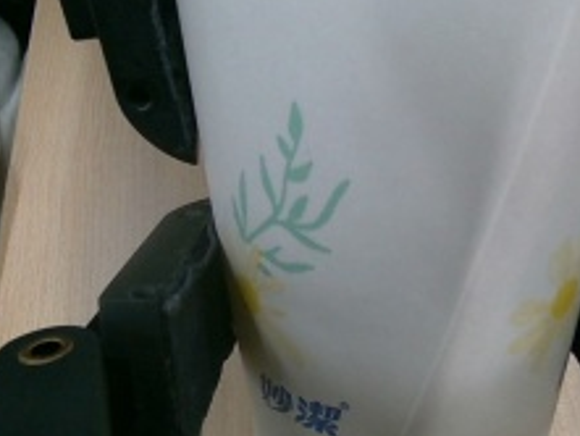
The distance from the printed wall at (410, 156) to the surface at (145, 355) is 1.5 inches.
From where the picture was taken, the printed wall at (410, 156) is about 2.3 inches away.
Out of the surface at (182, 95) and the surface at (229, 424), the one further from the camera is the surface at (229, 424).
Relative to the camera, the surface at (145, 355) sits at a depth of 2.7 inches.
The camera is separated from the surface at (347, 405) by 2.9 inches.
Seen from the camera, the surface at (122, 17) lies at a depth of 3.4 inches.
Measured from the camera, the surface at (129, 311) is 2.7 inches away.
